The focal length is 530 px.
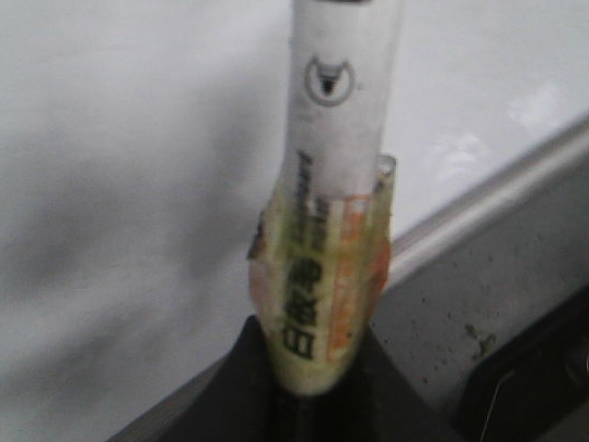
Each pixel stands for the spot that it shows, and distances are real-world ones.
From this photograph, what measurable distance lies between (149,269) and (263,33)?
0.076 metres

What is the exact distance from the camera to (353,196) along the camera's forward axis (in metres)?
0.076

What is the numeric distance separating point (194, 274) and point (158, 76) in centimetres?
6.5

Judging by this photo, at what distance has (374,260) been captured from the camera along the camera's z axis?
0.085 m

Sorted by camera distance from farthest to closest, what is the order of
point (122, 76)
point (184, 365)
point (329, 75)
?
point (184, 365) > point (122, 76) > point (329, 75)

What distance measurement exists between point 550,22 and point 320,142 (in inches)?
4.93

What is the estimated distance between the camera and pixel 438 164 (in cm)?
17.9

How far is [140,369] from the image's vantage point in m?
0.184

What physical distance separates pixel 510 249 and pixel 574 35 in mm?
884

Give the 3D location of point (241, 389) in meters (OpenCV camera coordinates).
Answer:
(-0.008, 0.026, 0.084)

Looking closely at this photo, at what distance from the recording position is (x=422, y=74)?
155 millimetres

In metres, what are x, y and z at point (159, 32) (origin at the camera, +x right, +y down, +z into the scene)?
(-0.031, -0.043, 0.124)

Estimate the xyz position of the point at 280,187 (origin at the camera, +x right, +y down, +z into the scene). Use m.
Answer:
(-0.002, -0.005, 0.082)

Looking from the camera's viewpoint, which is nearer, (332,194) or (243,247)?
(332,194)

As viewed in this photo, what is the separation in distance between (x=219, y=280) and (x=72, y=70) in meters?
0.079

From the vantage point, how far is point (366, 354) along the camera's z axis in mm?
96

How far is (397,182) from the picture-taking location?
17.7cm

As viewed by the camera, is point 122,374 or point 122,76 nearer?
point 122,76

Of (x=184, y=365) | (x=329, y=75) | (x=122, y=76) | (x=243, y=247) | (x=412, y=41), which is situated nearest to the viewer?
(x=329, y=75)

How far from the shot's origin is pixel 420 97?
0.160 meters

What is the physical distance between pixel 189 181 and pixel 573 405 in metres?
0.828

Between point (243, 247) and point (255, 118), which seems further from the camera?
point (243, 247)

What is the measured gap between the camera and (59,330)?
0.163 m
